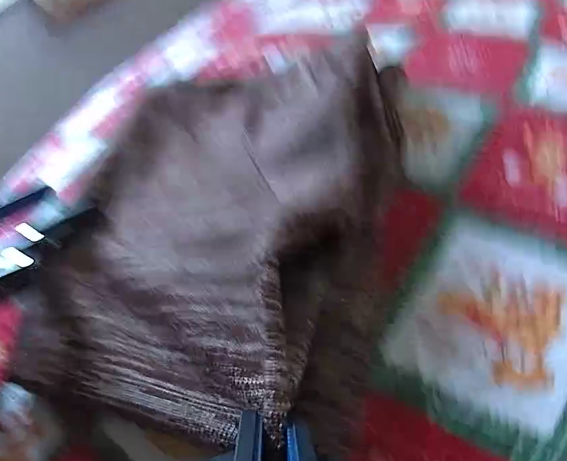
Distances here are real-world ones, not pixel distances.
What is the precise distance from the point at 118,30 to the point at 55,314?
1369mm

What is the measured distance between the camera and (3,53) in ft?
3.29

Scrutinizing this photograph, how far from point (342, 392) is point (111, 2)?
1481 millimetres

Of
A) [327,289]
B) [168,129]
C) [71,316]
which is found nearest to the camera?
[327,289]

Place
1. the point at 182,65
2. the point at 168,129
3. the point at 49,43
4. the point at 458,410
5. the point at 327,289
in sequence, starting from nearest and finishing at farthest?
the point at 458,410 < the point at 327,289 < the point at 168,129 < the point at 182,65 < the point at 49,43

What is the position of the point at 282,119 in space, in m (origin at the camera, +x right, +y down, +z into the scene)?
(0.000, -0.058, 0.209)

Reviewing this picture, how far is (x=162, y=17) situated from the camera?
1329mm

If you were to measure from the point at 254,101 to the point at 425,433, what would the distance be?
0.20 m

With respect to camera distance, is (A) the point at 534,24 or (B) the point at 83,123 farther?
(B) the point at 83,123

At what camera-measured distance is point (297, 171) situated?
17.7 cm

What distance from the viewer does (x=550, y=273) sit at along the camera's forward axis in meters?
0.14

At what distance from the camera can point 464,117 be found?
0.21 metres

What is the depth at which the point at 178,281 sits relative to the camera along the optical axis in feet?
0.54

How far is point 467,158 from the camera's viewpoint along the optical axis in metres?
0.19

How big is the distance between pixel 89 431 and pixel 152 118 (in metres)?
0.20

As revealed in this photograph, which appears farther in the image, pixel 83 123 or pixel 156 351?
pixel 83 123

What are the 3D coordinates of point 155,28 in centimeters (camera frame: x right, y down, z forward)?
(-44.3, -75.2, 132.7)

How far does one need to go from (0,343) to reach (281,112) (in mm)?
252

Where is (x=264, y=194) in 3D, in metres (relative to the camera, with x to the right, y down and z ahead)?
(-0.008, -0.015, 0.176)

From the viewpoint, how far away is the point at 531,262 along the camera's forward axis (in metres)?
0.14

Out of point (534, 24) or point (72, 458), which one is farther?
point (534, 24)

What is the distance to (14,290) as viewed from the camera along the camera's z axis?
0.523 ft
